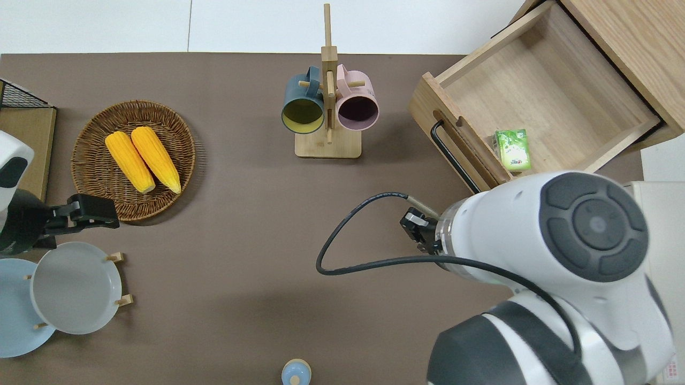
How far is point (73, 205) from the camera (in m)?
0.426
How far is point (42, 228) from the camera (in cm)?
40.3
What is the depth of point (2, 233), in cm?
36.2
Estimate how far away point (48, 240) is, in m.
0.509
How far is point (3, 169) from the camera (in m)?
0.337
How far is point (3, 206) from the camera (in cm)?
34.6
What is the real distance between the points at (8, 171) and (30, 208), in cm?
6.2
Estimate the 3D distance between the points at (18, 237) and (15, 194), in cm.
4.4
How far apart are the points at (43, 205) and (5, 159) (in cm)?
8.8
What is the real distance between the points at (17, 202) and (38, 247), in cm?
14.7
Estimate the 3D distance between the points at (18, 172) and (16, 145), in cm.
2.6
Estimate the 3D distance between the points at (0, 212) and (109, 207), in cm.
13.0
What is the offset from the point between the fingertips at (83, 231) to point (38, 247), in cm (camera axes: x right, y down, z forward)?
-3.7, 1.9, -3.2
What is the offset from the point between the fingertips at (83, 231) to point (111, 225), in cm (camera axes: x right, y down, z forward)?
4.9, -0.9, -1.7
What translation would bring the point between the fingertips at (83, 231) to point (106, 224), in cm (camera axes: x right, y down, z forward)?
4.9, -1.2, -2.7
